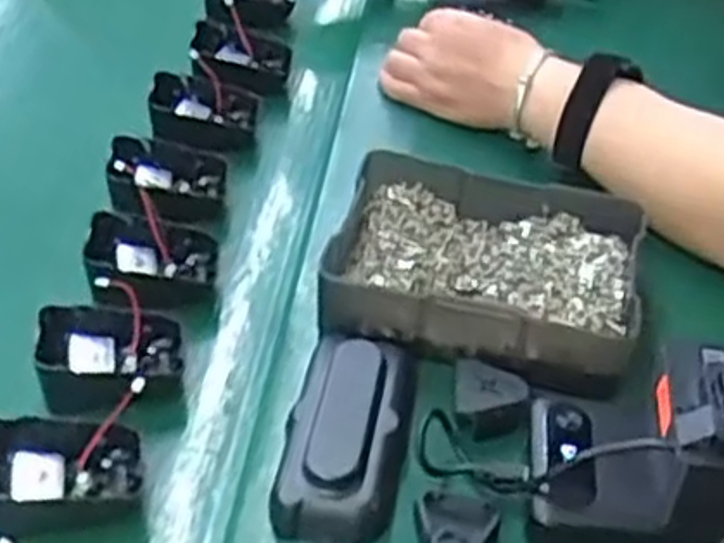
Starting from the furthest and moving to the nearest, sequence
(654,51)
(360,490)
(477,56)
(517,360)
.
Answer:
1. (654,51)
2. (477,56)
3. (517,360)
4. (360,490)

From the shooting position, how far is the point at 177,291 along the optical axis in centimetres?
57.3

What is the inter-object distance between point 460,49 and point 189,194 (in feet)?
0.649

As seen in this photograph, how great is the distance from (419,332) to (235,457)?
0.105m

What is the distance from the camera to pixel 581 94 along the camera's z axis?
66.5 cm

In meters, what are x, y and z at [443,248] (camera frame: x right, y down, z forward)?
(0.046, -0.013, 0.609)

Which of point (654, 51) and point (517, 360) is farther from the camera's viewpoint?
point (654, 51)

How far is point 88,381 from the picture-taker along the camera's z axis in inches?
20.49

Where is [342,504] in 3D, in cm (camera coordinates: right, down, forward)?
(-0.7, 9.8, 47.1)

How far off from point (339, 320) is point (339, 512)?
0.369 feet

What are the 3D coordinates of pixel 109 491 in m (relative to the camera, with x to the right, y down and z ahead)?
(-0.108, 0.094, 0.491)

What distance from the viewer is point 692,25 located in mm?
877

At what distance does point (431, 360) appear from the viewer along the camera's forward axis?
0.549 m

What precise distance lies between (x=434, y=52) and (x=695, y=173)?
0.196m

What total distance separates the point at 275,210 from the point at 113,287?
127 mm

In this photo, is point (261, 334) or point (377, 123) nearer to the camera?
point (261, 334)

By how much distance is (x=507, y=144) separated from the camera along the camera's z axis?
2.278ft

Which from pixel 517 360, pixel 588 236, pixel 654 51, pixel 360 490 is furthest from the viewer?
pixel 654 51

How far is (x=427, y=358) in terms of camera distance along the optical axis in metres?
0.549

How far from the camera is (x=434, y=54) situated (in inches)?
28.04

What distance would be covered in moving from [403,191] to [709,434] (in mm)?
249

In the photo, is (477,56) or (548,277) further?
(477,56)

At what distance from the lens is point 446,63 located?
2.308ft
